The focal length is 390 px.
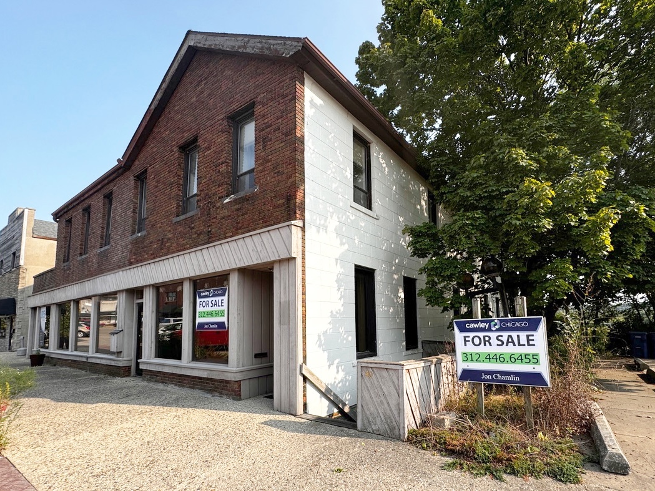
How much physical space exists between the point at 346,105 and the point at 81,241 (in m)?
12.9

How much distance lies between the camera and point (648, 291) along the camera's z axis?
9.07 m

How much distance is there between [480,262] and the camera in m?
12.6

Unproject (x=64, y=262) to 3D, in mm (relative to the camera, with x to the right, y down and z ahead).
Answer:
(-11589, 768, 17082)

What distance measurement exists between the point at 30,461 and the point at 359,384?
439cm

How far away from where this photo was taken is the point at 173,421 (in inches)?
256

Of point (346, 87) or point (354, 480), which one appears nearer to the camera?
point (354, 480)

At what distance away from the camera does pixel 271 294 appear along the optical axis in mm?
9049

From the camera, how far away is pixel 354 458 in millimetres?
4746

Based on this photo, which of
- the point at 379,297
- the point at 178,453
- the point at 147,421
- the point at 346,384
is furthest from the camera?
the point at 379,297

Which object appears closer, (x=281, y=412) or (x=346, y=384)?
(x=281, y=412)

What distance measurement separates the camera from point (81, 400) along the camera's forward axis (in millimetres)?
8431

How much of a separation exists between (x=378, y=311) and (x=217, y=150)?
557cm

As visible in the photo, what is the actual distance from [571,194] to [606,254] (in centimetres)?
153

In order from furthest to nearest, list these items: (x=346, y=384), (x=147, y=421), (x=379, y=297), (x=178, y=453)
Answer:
(x=379, y=297)
(x=346, y=384)
(x=147, y=421)
(x=178, y=453)

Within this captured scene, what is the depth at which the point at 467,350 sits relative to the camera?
5.65m

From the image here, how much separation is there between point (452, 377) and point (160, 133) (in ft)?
34.8

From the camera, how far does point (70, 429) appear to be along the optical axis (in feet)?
20.5

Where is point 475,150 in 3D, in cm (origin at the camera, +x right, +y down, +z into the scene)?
(383, -246, 1004)

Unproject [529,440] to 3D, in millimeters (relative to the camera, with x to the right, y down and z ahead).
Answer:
(2462, 2385, 4730)

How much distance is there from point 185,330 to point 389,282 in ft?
17.4

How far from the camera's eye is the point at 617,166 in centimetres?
1000

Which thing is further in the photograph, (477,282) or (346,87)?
(477,282)
